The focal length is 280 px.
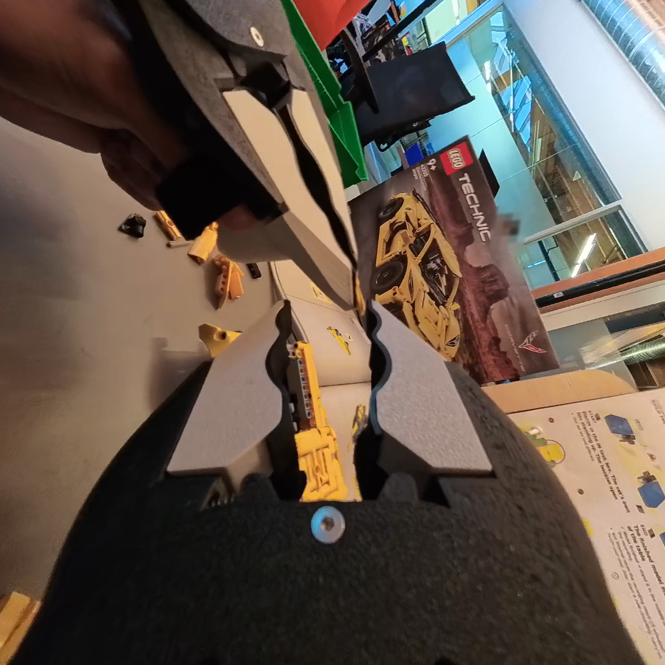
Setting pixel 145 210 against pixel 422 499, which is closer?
pixel 422 499

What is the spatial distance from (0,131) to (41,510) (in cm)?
21.5

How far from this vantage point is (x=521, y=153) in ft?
12.51

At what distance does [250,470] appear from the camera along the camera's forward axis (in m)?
0.07

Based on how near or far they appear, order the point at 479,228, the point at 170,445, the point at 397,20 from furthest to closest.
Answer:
1. the point at 397,20
2. the point at 479,228
3. the point at 170,445

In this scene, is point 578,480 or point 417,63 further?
point 417,63

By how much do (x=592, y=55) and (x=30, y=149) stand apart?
5459 millimetres

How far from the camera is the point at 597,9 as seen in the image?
267.7cm

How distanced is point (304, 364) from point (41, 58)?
225 mm

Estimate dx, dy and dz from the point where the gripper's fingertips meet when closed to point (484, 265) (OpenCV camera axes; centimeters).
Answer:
(23.3, -8.7, 27.6)

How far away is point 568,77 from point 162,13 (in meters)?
5.36

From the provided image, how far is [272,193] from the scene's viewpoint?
103mm

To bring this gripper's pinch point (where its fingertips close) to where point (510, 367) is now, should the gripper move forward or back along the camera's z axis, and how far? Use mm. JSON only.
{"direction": "forward", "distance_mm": 259}

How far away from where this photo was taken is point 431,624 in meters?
0.04

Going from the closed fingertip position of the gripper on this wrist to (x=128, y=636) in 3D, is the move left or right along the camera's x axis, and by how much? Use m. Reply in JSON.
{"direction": "left", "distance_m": 0.027}

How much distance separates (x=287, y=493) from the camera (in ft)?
0.60

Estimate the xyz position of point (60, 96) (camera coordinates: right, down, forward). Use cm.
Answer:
(-10.2, -8.8, 10.4)

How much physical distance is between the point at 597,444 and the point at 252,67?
0.52 m

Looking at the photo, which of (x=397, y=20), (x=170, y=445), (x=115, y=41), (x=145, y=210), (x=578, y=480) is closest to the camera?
(x=170, y=445)

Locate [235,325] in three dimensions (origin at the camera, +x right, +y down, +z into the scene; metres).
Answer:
(-0.094, -0.007, 0.271)

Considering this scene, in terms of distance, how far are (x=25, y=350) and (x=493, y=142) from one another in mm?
5206

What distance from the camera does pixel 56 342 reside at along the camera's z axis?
157 mm

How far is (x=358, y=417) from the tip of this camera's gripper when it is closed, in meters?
0.24

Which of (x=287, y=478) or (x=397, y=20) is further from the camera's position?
(x=397, y=20)

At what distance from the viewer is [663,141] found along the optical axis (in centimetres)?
283.4

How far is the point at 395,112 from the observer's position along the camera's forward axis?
107.1 cm

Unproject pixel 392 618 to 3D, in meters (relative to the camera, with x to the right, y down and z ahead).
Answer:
(0.009, 0.041, 0.040)
